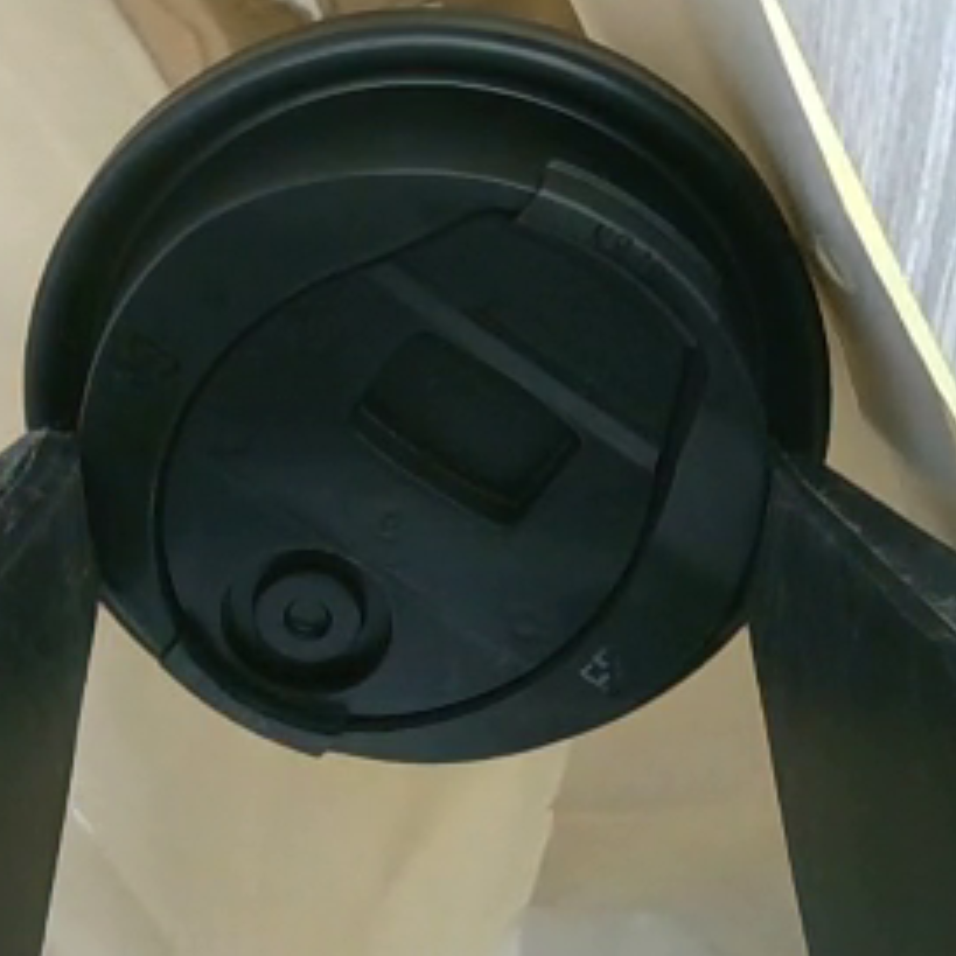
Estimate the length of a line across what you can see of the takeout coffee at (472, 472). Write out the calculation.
Physical size ≈ 7.9 cm
Edges: (291, 38), (581, 733)
Apparent size = √((581 - 291)² + (733 - 38)²) = 753 px
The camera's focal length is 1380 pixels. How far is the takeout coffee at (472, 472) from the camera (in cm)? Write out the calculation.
Distance = focal length × physical size / apparent size = 1380 × 7.9 / 753 = 14.5 cm
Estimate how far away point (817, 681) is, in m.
0.119
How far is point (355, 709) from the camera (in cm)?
14.9
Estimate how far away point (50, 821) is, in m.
0.125
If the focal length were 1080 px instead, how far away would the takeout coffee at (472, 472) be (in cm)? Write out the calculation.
Distance = focal length × physical size / apparent size = 1080 × 7.9 / 753 = 11.3 cm
